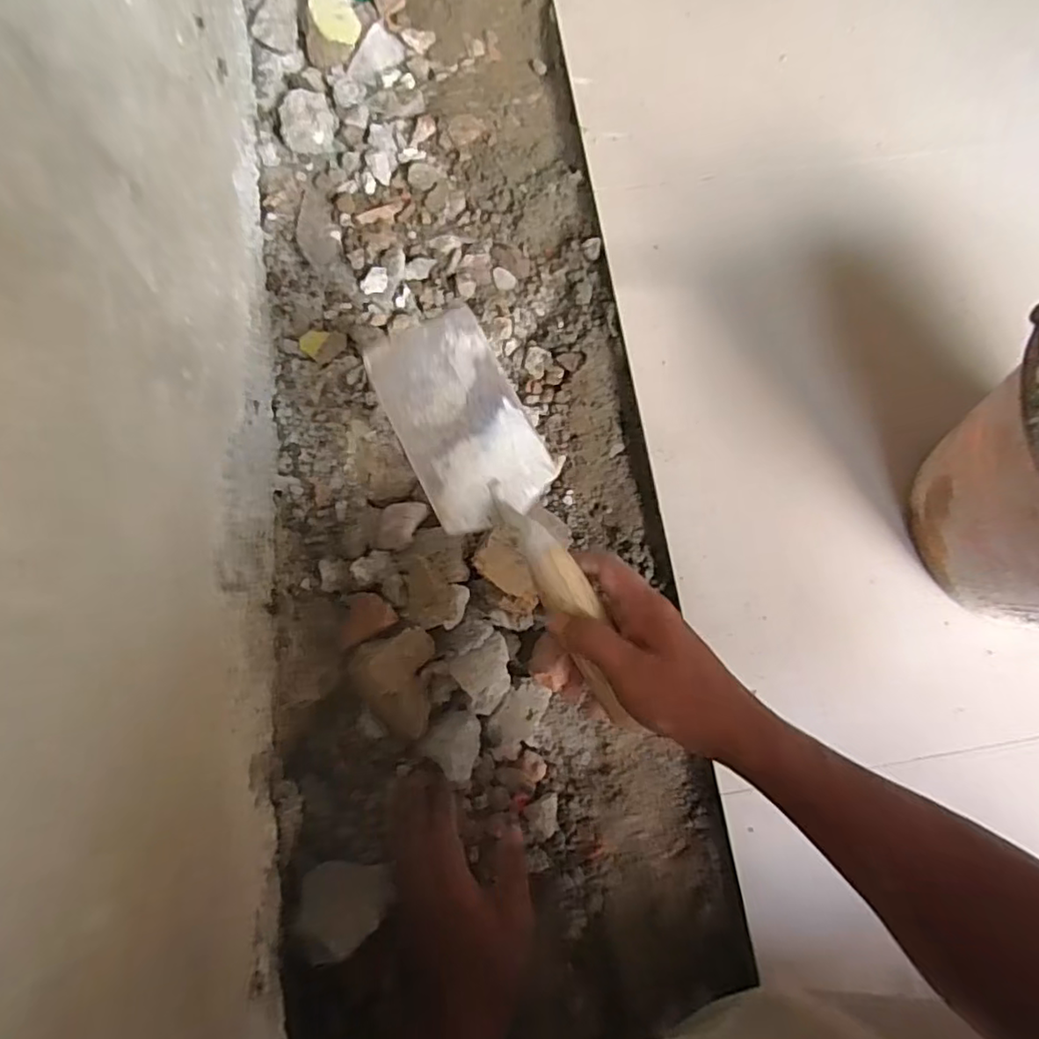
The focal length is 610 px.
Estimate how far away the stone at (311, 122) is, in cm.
64.7
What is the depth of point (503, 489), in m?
0.39
